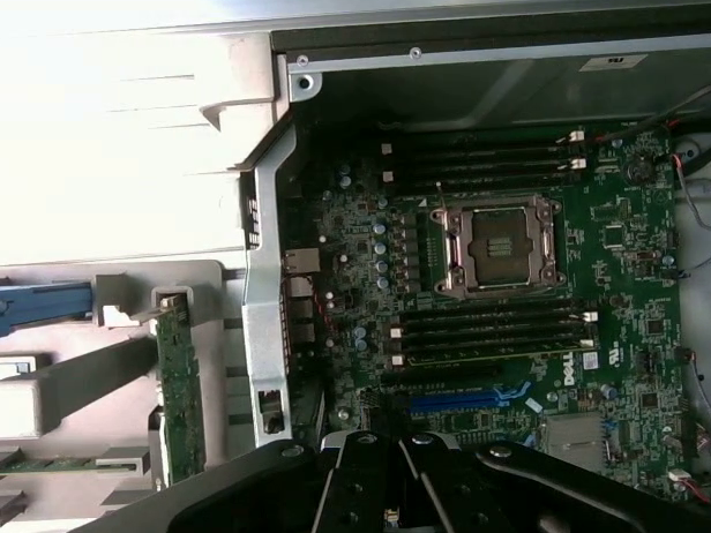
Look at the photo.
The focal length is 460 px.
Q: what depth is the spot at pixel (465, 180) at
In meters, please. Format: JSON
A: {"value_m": 0.348}
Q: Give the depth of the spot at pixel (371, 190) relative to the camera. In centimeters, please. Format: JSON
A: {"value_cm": 34.8}
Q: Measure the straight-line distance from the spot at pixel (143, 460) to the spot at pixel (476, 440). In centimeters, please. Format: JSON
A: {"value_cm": 25.7}
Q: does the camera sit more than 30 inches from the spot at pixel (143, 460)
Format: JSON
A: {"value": false}
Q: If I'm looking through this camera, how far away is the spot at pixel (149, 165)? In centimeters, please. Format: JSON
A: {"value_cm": 36.9}
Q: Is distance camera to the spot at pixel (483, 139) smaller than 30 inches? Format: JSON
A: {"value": true}
